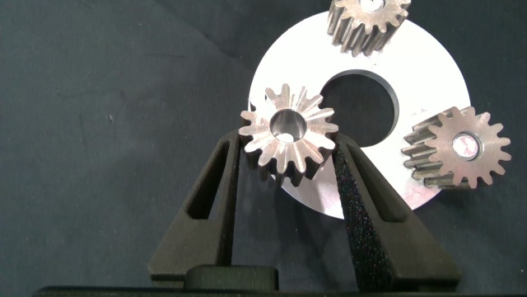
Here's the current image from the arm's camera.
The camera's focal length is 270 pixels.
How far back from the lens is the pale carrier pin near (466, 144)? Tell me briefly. From the lens, the pale carrier pin near (466, 144) is about 13.5 centimetres away.
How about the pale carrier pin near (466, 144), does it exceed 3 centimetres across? no
